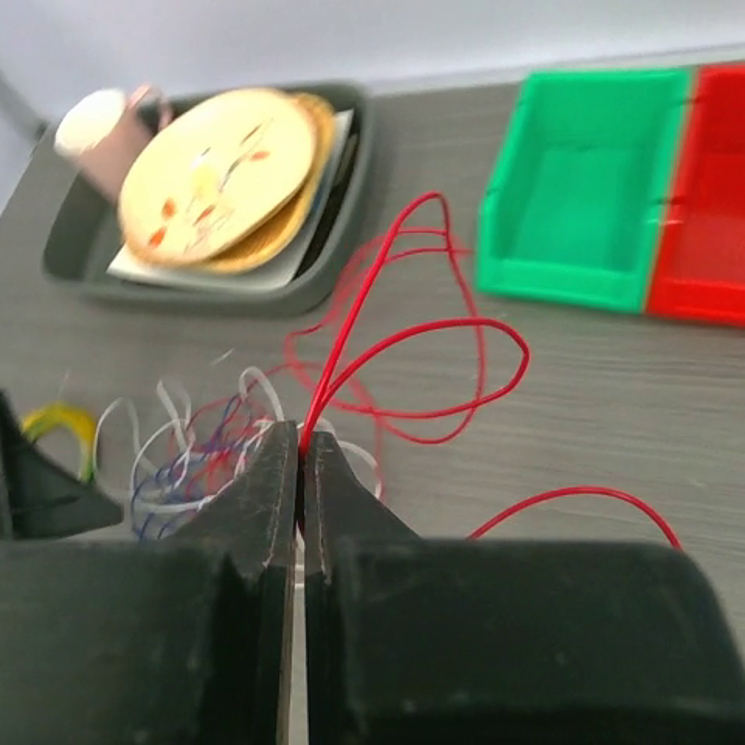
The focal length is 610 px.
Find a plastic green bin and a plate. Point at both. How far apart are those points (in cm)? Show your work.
Plastic green bin: pixel (578, 193), depth ≈ 51.4 cm
Plate: pixel (214, 174), depth ≈ 57.8 cm
Difference across the image ≈ 32.1 cm
Depth difference = 57.8 - 51.4 = 6.4 cm
Straight-line distance = sqrt(difference across the image^2 + depth difference^2) = sqrt(32.1^2 + 6.4^2) = 32.7 cm
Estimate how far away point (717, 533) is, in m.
0.377
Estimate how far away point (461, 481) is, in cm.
44.7
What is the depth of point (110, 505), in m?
0.409
